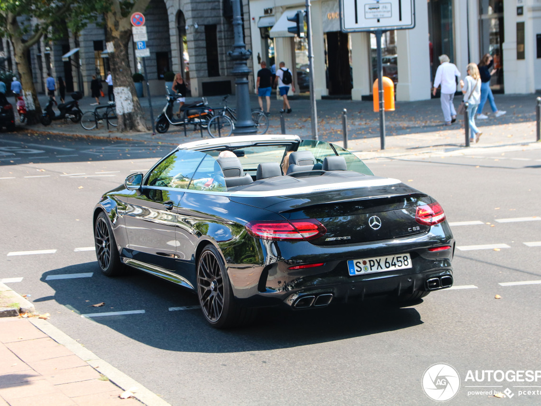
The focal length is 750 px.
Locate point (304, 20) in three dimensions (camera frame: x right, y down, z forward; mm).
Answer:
(832, -4438, 18240)

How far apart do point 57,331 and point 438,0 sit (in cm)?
2762

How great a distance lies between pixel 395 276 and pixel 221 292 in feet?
4.20

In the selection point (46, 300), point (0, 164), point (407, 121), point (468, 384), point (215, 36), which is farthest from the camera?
point (215, 36)

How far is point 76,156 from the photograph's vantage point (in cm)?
2029

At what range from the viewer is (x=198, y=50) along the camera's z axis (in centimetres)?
4335

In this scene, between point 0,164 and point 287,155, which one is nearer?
point 287,155

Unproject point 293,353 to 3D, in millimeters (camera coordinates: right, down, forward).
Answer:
(157, 1019, 5071)

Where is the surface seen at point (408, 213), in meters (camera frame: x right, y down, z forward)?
(0.98, 0.07, 5.37)

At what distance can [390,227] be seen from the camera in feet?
17.4

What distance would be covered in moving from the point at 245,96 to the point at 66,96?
39.1 m

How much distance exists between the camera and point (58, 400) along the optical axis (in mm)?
4172

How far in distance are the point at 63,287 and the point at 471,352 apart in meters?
4.05

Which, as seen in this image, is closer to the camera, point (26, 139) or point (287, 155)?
point (287, 155)

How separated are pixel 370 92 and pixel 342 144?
13.6 m

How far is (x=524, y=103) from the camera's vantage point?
25.0 m

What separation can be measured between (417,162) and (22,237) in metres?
8.58

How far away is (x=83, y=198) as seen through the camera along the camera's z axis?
42.1 feet

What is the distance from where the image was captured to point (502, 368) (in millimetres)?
4556

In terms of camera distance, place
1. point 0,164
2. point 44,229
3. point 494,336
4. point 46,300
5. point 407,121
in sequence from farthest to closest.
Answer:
point 407,121 > point 0,164 > point 44,229 > point 46,300 > point 494,336

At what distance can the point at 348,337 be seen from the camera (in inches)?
211

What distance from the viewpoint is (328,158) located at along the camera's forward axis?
6285 mm

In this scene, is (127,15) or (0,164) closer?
(0,164)
